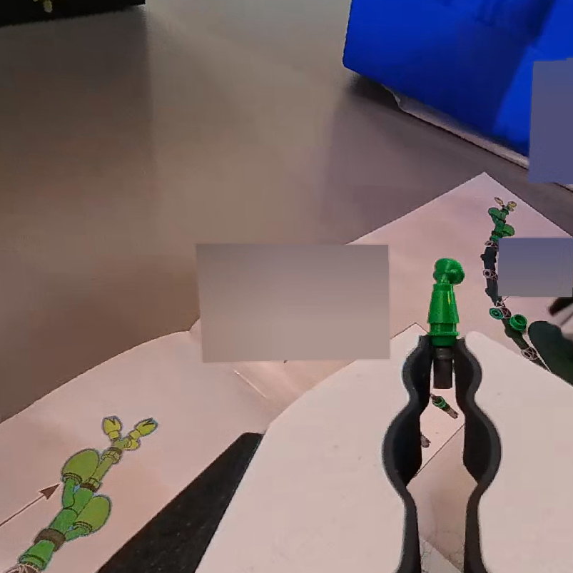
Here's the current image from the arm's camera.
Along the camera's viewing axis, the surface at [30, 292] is eight inches out.
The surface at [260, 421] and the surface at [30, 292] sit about three inches from each other.
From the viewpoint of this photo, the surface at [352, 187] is eleven inches away.
